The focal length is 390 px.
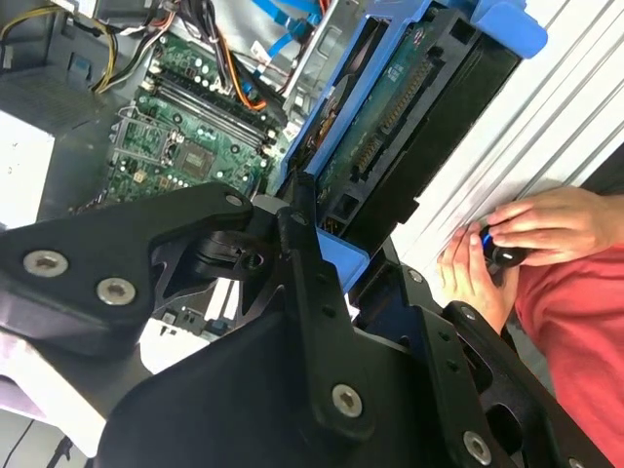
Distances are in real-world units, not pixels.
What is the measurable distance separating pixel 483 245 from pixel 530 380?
447 millimetres

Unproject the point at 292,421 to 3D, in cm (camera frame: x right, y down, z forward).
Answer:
(-0.3, 3.3, 6.6)

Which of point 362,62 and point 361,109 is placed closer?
point 361,109

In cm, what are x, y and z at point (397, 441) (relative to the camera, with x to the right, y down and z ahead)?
(1.6, 3.9, 7.1)

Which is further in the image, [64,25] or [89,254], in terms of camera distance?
[64,25]

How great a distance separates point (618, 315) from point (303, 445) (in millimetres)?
708

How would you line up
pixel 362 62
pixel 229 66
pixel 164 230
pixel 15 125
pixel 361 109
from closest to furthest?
pixel 164 230, pixel 361 109, pixel 362 62, pixel 15 125, pixel 229 66

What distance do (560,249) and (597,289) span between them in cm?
23.2

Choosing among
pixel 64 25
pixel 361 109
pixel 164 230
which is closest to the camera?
pixel 164 230

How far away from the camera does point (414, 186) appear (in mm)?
127

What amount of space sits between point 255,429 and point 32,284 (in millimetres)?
44

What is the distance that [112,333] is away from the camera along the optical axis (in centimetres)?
6.5

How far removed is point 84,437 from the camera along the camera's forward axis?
0.065 m

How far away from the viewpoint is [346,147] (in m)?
0.143

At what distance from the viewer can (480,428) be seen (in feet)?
0.246

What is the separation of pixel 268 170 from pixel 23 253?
0.430 m

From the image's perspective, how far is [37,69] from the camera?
40.8cm

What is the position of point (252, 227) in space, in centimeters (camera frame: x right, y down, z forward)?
(-1.8, -0.1, 12.0)

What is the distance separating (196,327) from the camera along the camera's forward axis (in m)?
0.430

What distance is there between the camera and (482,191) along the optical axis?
1.694 ft

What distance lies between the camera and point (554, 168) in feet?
1.634

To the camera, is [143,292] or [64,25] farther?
[64,25]

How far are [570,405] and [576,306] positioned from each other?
0.160 metres
